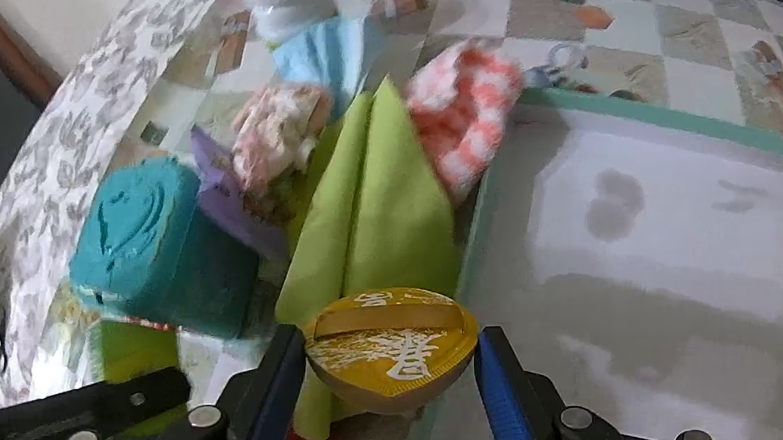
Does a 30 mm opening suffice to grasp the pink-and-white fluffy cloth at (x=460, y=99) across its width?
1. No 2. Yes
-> 1
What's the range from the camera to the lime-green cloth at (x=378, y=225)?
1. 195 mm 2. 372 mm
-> 1
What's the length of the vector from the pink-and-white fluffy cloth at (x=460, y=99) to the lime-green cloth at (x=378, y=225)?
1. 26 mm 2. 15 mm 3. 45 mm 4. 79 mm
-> 4
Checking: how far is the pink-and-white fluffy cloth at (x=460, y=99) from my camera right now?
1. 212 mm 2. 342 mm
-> 1
